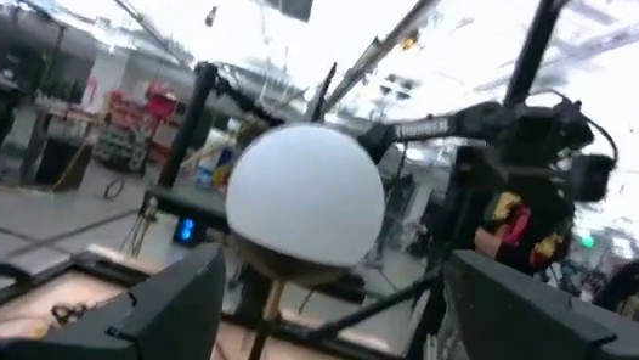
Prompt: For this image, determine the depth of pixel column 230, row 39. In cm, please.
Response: 479.8 cm

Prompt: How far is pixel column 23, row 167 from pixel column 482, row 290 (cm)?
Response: 489.9 cm

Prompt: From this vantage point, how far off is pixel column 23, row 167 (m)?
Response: 3.894 m

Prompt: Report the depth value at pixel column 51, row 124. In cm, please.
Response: 416.7 cm

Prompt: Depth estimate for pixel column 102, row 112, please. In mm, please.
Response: 4707 mm

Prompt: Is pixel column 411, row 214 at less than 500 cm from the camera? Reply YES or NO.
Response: YES

